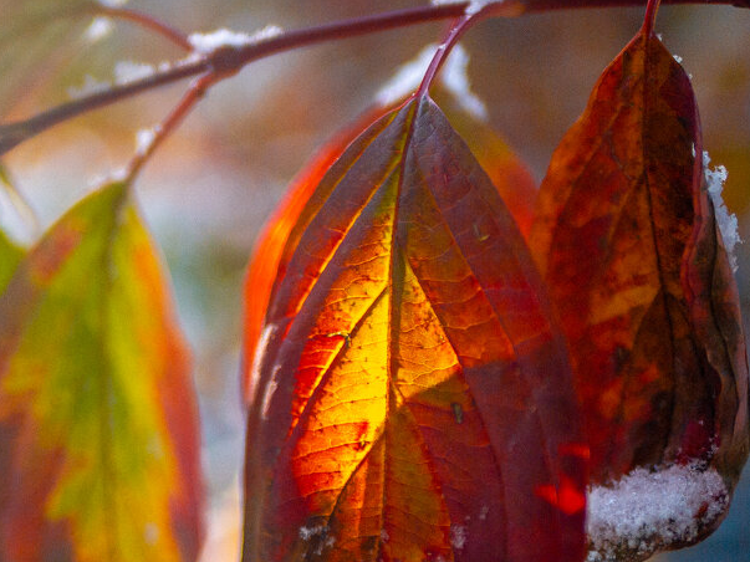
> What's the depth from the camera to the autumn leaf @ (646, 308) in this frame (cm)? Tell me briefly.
It's roughly 11.9cm from the lens.
